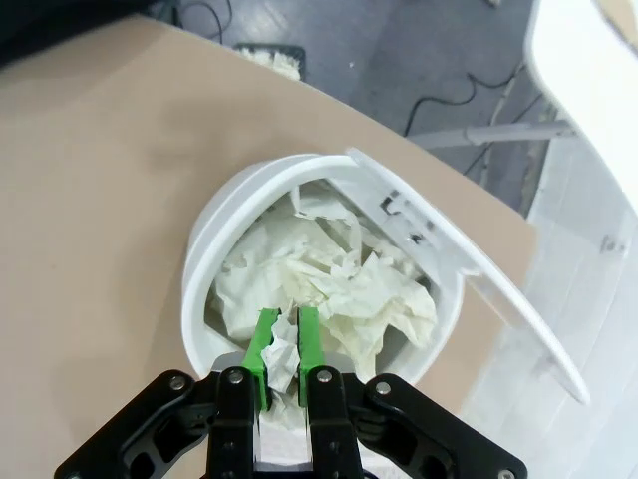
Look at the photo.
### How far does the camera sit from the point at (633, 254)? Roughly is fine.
It's about 1.0 m away.

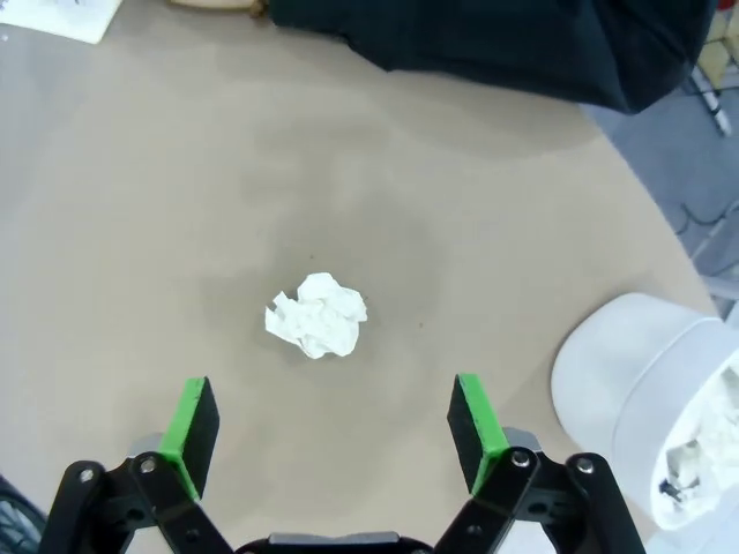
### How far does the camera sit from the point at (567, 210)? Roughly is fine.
It's about 0.3 m away.

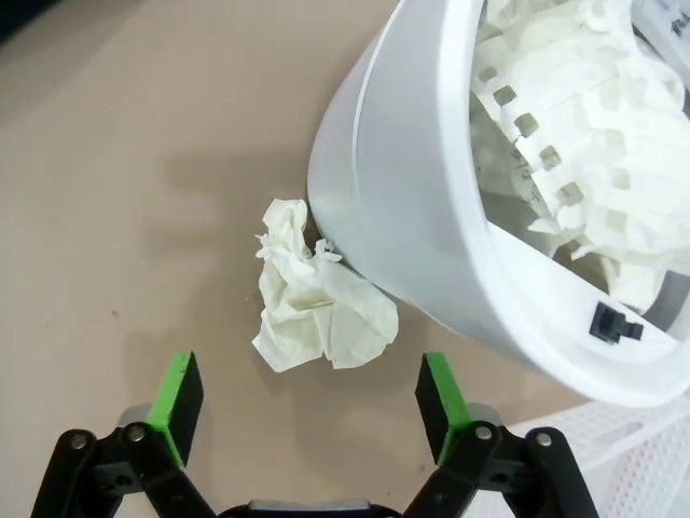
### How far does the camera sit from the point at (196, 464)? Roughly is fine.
It's about 0.2 m away.

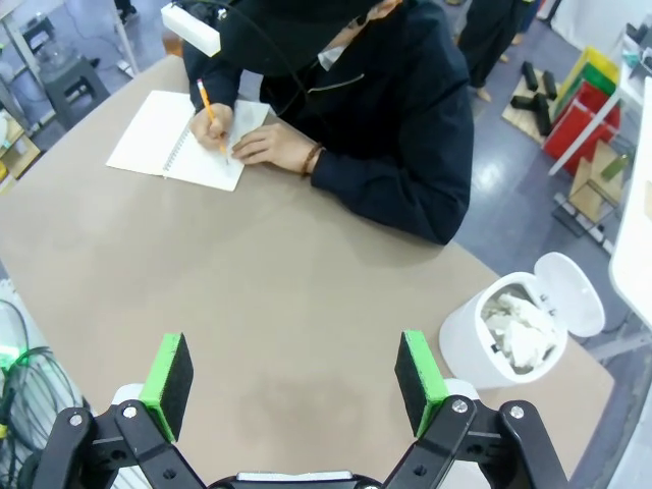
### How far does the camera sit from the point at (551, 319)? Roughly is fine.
It's about 0.4 m away.

